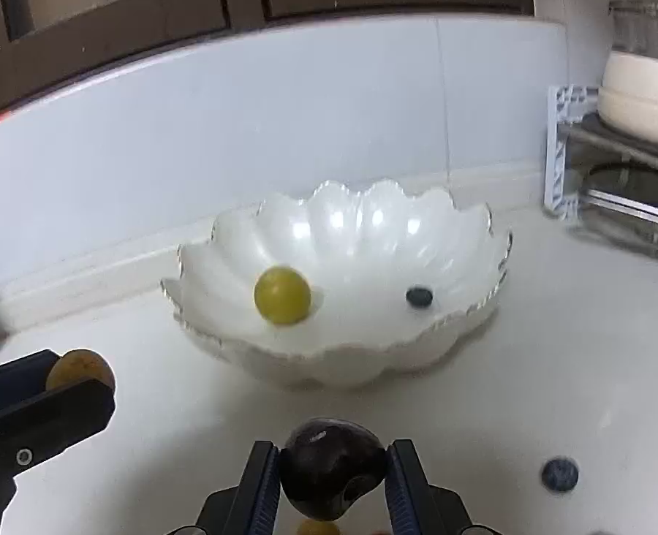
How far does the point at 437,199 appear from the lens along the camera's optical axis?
1.447 ft

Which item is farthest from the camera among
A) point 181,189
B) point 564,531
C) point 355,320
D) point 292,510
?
point 181,189

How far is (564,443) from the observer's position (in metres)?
0.241

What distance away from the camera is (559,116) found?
44.6cm

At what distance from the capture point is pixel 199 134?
452 mm

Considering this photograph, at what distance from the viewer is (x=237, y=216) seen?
46.2 centimetres

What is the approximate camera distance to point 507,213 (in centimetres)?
54.9

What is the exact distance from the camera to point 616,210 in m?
0.383

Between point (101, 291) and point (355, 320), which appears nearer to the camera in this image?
point (355, 320)

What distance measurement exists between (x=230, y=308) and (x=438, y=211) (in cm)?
22.0

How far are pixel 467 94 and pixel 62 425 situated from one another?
0.516m

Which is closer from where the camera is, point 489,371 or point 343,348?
point 343,348

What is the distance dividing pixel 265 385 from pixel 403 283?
0.162 meters

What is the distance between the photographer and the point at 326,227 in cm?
48.3

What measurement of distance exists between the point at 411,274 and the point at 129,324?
0.964 ft

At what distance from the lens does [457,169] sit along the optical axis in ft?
1.745

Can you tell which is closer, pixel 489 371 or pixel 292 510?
pixel 292 510

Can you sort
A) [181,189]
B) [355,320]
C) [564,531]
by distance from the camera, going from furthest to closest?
[181,189] > [355,320] > [564,531]

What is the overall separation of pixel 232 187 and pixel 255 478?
423 mm

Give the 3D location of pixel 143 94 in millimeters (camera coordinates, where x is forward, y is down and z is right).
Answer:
(418, -185, -190)

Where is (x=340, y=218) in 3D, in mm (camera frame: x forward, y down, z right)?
(484, -53, 12)

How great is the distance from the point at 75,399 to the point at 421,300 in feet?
0.986

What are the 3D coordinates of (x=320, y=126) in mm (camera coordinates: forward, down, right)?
(476, -154, -9)
